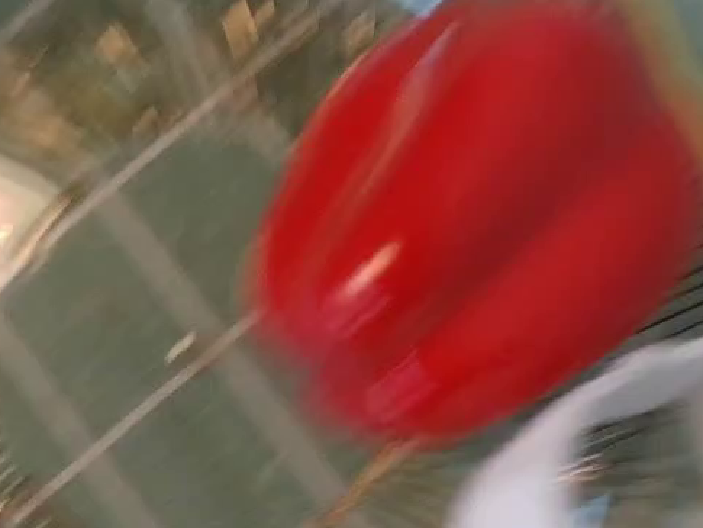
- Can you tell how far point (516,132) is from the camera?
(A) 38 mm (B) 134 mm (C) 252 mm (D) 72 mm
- (C)
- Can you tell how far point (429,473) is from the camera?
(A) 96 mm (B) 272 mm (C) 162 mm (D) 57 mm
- (B)
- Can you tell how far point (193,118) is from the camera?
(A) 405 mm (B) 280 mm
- (B)
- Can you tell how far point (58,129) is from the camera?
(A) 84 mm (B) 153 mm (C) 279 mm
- (C)
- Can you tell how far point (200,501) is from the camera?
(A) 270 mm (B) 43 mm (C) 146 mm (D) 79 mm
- (A)
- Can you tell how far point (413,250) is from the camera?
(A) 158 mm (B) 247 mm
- (B)
